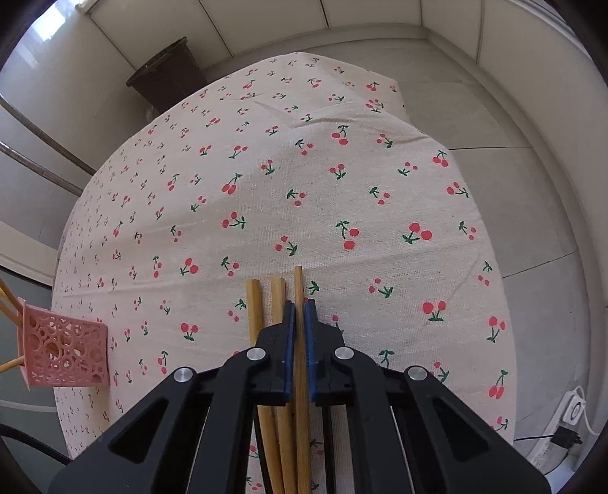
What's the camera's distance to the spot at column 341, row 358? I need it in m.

0.076

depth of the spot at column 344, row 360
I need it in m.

0.076

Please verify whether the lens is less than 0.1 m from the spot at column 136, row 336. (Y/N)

N

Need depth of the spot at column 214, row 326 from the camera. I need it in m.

0.138

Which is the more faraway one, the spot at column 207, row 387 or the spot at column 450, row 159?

spot at column 450, row 159

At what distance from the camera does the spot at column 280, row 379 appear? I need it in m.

0.071

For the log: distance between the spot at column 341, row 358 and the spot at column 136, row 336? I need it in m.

0.177

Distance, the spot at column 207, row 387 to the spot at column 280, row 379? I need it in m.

0.026

